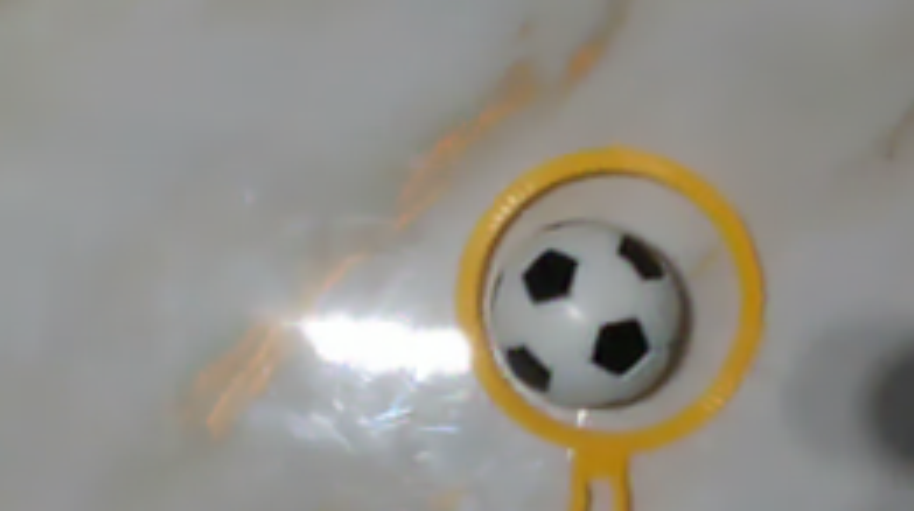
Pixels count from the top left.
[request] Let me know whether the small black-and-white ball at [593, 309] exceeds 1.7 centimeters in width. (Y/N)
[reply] Y.
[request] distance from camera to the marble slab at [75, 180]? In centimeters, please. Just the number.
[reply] 31.9
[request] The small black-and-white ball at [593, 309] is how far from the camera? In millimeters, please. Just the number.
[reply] 278
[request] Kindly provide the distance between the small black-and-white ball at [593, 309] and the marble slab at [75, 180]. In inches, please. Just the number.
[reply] 4.5
